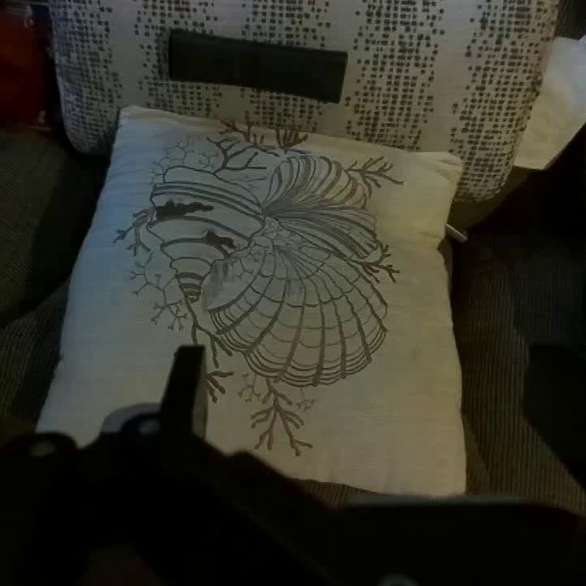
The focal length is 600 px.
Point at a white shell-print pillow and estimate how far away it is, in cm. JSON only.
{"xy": [258, 255], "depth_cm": 60.7}
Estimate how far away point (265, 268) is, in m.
0.600
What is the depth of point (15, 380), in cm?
62.6
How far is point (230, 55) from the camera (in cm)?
65.5
